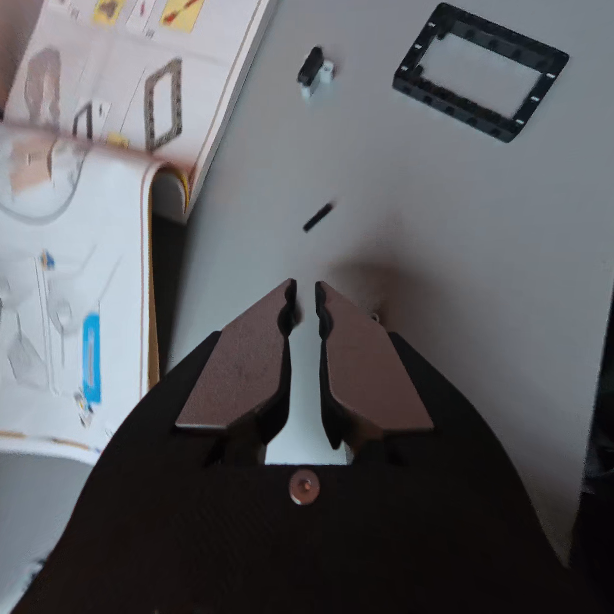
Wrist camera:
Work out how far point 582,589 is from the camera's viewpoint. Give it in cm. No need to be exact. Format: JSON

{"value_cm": 18}

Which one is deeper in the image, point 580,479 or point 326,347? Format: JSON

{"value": "point 580,479"}

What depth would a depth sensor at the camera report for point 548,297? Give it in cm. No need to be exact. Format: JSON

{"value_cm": 16}

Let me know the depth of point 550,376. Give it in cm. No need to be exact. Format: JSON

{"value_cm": 16}

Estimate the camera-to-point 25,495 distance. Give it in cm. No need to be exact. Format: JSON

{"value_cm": 21}

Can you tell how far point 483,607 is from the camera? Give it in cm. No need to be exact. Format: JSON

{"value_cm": 4}

